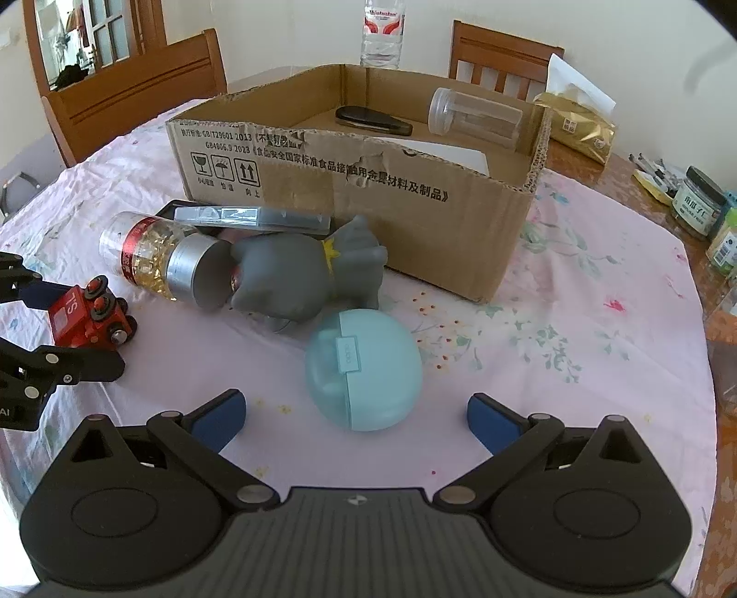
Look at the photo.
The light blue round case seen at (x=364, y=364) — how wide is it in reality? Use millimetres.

49 millimetres.

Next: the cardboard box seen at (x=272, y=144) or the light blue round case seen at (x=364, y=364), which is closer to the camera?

The light blue round case.

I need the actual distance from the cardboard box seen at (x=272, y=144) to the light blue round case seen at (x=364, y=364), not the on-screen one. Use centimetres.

13.0 centimetres.

